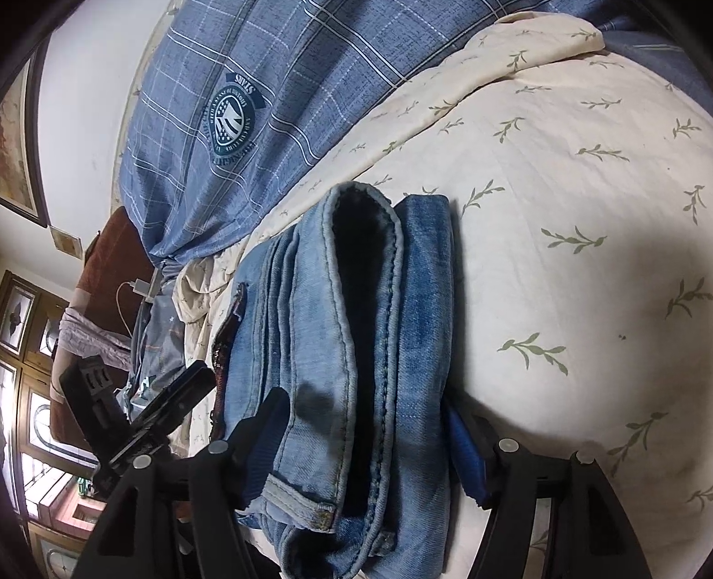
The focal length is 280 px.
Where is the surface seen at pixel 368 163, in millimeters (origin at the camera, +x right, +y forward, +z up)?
(10, 236, 115)

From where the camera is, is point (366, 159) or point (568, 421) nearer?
point (568, 421)

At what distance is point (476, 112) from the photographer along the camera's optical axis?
0.14m

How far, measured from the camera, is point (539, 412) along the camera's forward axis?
0.07m

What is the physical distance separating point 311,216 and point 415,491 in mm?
122

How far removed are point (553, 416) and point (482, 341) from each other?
4.0 centimetres

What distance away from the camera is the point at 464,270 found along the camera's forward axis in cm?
11.6

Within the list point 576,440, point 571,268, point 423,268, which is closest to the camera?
point 576,440

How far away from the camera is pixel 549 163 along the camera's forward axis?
0.318 feet

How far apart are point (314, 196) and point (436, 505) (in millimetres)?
299

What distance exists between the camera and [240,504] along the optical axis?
0.181ft

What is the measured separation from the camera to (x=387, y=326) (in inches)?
4.17

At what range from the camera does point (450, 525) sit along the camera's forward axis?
0.247 feet

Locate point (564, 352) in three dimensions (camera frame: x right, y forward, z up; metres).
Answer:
(0.070, 0.073, -0.020)

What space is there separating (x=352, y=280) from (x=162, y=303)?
2.384 ft

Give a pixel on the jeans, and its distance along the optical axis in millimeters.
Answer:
(308, 291), 119 millimeters

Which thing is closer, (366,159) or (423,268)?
(423,268)

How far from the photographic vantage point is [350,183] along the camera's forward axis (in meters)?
0.12
